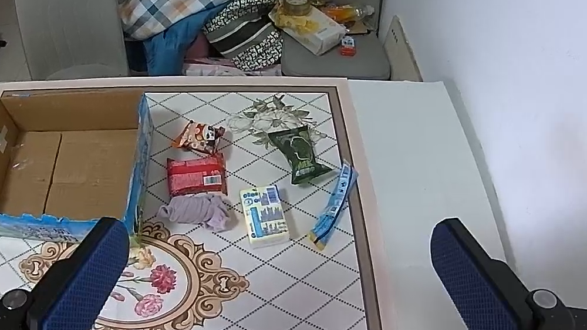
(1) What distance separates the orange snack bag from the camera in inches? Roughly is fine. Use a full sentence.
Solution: Relative to the camera, the orange snack bag sits at a depth of 25 inches.
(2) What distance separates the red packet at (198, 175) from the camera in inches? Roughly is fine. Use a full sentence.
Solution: Relative to the camera, the red packet at (198, 175) sits at a depth of 24 inches.
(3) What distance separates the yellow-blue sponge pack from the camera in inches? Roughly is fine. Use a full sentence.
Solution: Relative to the camera, the yellow-blue sponge pack sits at a depth of 22 inches.
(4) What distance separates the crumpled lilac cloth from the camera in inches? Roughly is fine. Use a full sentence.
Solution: Relative to the camera, the crumpled lilac cloth sits at a depth of 23 inches.
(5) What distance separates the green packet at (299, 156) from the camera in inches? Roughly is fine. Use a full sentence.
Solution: Relative to the camera, the green packet at (299, 156) sits at a depth of 25 inches.
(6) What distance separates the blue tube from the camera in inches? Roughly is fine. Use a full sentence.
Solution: Relative to the camera, the blue tube sits at a depth of 24 inches.
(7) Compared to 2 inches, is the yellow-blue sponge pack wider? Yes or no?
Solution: Yes.
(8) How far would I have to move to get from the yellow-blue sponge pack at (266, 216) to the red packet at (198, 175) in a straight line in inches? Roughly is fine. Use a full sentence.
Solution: From the yellow-blue sponge pack to the red packet at (198, 175) it is 6 inches.
